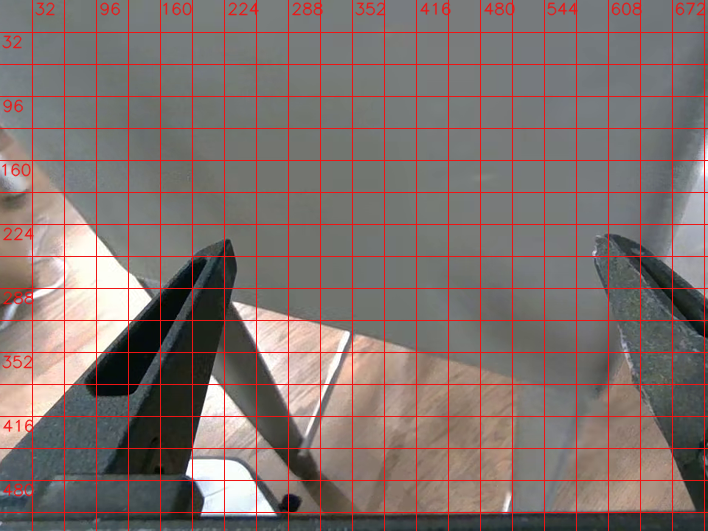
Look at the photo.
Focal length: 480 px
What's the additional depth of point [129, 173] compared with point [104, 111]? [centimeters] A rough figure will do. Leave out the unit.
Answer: 4
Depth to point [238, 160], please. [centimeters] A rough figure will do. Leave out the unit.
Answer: 23
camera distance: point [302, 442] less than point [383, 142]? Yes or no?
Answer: No
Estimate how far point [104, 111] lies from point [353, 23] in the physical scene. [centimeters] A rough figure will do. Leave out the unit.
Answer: 16
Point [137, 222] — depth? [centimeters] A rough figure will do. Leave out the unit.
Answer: 34
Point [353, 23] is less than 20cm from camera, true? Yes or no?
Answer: Yes
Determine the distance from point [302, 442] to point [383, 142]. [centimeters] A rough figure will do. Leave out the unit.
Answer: 63
